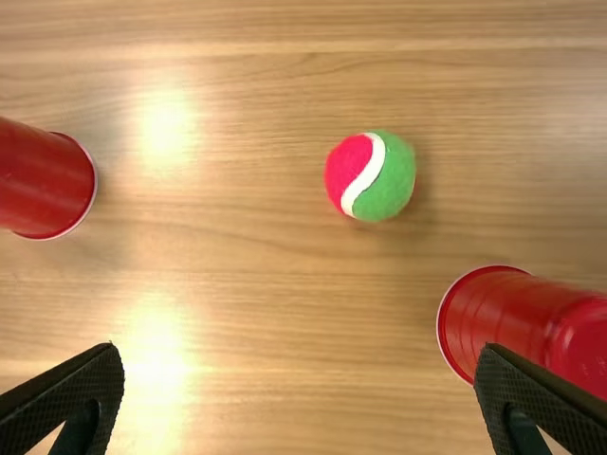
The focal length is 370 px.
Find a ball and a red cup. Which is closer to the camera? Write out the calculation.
Ball: at (370, 170), depth ≈ 23.7 cm
Red cup: at (47, 172), depth ≈ 27.4 cm
Comparison: 23.7 < 27.4
Closer to the camera: ball
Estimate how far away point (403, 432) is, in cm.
27.5
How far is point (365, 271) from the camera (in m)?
0.291
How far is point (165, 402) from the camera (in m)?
0.289
